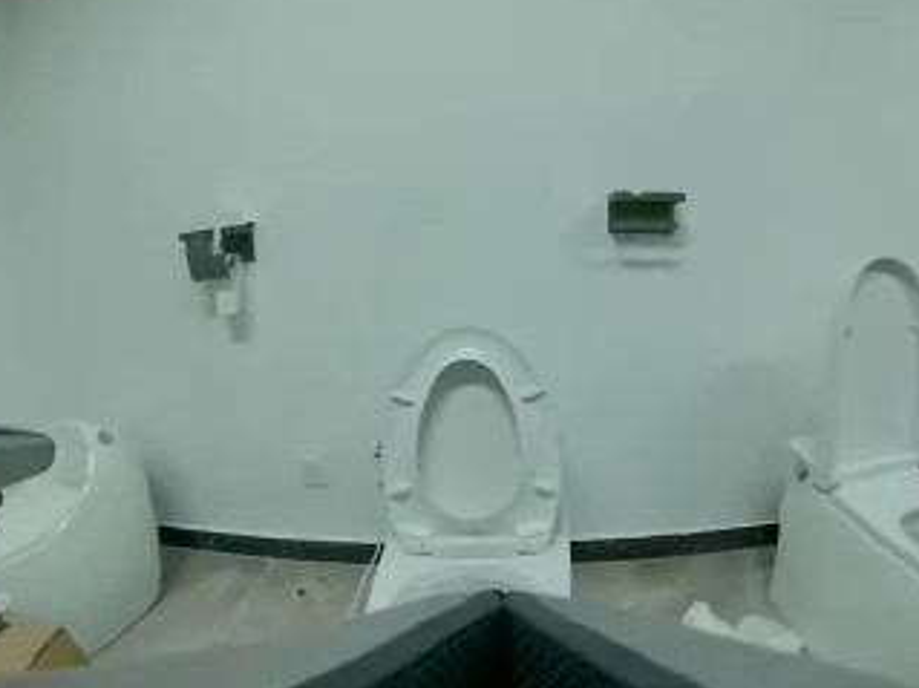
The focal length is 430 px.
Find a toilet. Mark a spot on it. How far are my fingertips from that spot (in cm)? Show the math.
Where the fingertips would meet: pixel (482, 575), depth ≈ 10.7 cm
Toilet: pixel (471, 456), depth ≈ 87.5 cm
Ahead = object depth - fingertip depth = 87.5 - 10.7 = 76.8 cm
Right of the fingertips ≈ -7.1 cm
Down from the fingertips ≈ 12.1 cm
Distance = √(ahead² + right² + down²) = √(76.8² + (-7.1)² + 12.1²) = 78.1 cm
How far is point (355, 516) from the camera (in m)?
1.281
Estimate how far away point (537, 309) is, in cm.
110.2
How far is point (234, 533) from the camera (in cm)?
130.5
